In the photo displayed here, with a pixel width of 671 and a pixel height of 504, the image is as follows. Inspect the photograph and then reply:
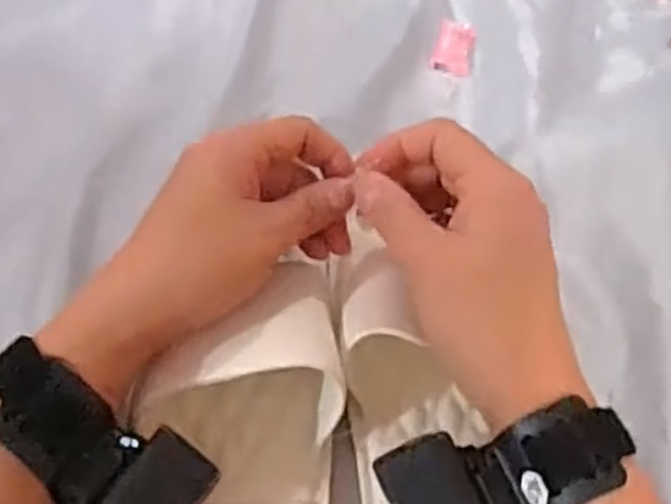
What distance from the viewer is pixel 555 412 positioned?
330 millimetres

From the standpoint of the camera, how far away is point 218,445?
1.280 feet

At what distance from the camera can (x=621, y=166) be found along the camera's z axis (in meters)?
0.503

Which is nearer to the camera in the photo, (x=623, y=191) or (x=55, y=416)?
(x=55, y=416)

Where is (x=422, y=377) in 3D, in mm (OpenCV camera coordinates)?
(41, 59, 418)

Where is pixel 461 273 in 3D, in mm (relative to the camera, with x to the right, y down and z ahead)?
(50, 8, 351)

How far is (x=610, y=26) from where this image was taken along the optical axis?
588mm

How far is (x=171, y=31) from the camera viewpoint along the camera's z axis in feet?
1.777

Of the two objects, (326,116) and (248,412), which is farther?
(326,116)

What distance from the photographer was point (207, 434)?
393 millimetres

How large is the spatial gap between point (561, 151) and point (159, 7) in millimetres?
274

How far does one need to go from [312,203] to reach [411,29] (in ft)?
0.721

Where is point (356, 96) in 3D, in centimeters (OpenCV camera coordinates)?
(1.3, -9.5, 51.7)

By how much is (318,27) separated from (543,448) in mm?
316

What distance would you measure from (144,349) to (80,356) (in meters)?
0.026

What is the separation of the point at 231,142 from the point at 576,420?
176mm

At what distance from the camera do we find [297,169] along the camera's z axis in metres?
0.414

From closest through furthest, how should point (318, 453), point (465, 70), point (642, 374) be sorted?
point (318, 453)
point (642, 374)
point (465, 70)

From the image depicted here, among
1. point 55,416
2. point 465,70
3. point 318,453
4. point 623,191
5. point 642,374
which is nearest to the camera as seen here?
point 55,416

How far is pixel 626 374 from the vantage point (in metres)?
0.432

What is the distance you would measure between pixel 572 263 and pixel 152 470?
0.788 ft

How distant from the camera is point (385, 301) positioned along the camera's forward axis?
1.315 ft

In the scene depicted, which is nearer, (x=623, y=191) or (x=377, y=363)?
(x=377, y=363)
